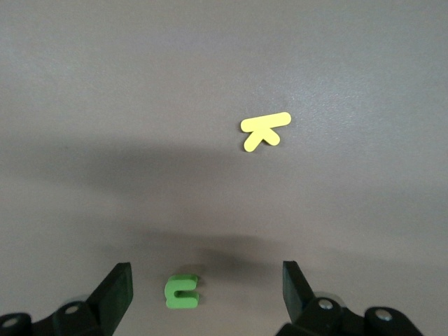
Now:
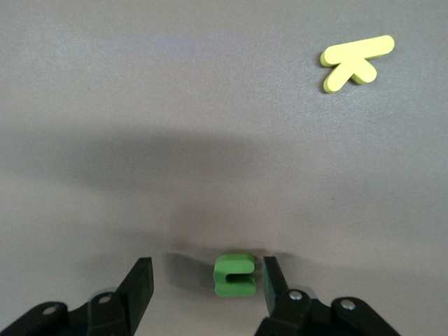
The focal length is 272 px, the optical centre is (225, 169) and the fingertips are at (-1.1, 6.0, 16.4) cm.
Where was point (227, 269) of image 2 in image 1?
[175, 287]
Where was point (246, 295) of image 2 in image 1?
[190, 308]
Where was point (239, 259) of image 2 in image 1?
[184, 278]
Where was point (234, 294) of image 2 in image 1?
[180, 306]
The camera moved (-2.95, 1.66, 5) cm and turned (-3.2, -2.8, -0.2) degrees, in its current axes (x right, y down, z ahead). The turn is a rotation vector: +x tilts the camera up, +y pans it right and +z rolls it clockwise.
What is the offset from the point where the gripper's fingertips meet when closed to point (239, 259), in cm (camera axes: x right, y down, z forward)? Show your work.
In image 1: (184, 278)
Lens distortion: small
Corrected for the turn = (184, 278) rotated by (3.2, 2.8, 0.2) degrees = (198, 260)
Parallax in x = 198 - 239 = -41 px
Pixels from centre = 198 - 225 = -27 px
Depth = (focal length · move right - pixels from centre · move ahead) / parallax = (272 · (-2.95) - (-27) · 5) / (-41) = (-802.4 - (-135)) / (-41) = -667.4 / (-41) = 16.3 cm
Right of the camera = (x - centre x) · depth / focal length = (239 - 225) · 16.3 / 272 = 0.8 cm
Down from the camera = (y - centre y) · depth / focal length = (259 - 169) · 16.3 / 272 = 5.4 cm
From the fingertips = (right, down, depth) - fingertips = (0.8, 5.4, 16.3) - (-1.1, 6.0, 16.4) = (1.9, -0.6, -0.1) cm
Between the fingers? yes
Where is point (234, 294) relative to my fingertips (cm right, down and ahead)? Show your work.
In image 1: (180, 306)
Lens distortion: small
Corrected for the turn = (180, 306) rotated by (3.2, 2.8, 0.2) degrees = (194, 286)
Parallax in x = 194 - 234 = -40 px
Pixels from centre = 194 - 225 = -31 px
Depth = (focal length · move right - pixels from centre · move ahead) / parallax = (272 · (-2.95) - (-31) · 5) / (-40) = (-802.4 - (-155)) / (-40) = -647.4 / (-40) = 16.2 cm
Right of the camera = (x - centre x) · depth / focal length = (234 - 225) · 16.2 / 272 = 0.5 cm
Down from the camera = (y - centre y) · depth / focal length = (294 - 169) · 16.2 / 272 = 7.4 cm
From the fingertips = (right, down, depth) - fingertips = (0.5, 7.4, 16.2) - (-1.1, 6.0, 16.4) = (1.6, 1.4, -0.2) cm
Between the fingers? maybe
